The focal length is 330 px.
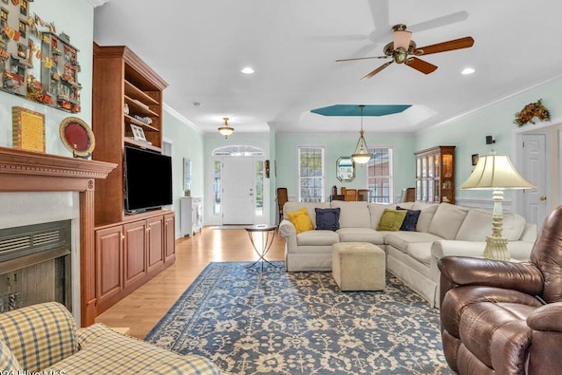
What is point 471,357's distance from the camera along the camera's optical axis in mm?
1723

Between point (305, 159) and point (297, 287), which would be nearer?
point (297, 287)

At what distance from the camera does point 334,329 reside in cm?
257

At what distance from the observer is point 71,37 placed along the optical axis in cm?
259

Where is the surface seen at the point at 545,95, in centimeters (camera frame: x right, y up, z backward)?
(374, 130, -469)

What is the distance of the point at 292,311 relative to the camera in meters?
2.94

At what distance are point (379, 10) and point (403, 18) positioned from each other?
0.95 ft

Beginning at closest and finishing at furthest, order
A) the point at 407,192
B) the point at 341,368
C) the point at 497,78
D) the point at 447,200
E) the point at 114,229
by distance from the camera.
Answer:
the point at 341,368
the point at 114,229
the point at 497,78
the point at 447,200
the point at 407,192

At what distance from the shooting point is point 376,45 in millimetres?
3506

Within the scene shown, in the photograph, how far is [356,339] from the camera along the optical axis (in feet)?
7.92

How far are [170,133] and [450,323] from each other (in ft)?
19.1

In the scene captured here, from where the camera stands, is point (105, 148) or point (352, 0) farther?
point (105, 148)

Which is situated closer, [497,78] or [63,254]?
[63,254]

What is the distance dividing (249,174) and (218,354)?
7.20 metres

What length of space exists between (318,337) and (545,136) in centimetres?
528

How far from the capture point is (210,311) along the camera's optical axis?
2961mm

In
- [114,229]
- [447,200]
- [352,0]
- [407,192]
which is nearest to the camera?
[352,0]

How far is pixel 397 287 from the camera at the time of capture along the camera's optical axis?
3653 millimetres

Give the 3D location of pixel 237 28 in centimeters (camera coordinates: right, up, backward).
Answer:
(-40, 149, -311)

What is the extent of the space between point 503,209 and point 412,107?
10.2ft

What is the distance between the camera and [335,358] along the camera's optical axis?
7.06ft

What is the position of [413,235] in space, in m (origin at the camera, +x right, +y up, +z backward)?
(1.71, -0.63, -4.27)

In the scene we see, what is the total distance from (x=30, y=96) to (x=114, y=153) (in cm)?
138
